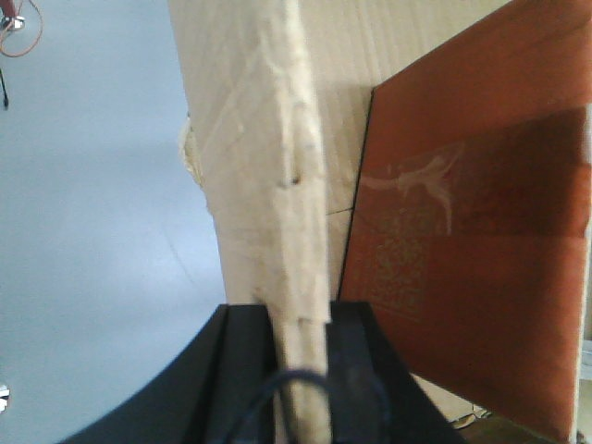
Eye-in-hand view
point (369,400) z distance from camera: 7.2 cm.
est. distance point (492,67) to point (300,181): 17.3 cm.
point (363,47) depth: 28.0 cm.
viewer distance to point (288,73): 8.6 cm.
